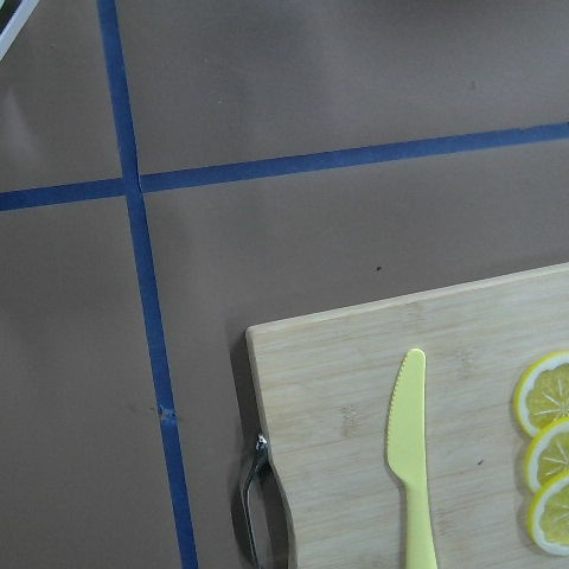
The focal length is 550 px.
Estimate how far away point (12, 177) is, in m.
0.303
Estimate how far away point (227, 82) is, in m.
0.312
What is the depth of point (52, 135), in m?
0.304
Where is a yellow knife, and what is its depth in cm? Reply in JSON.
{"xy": [406, 441], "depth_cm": 32.5}
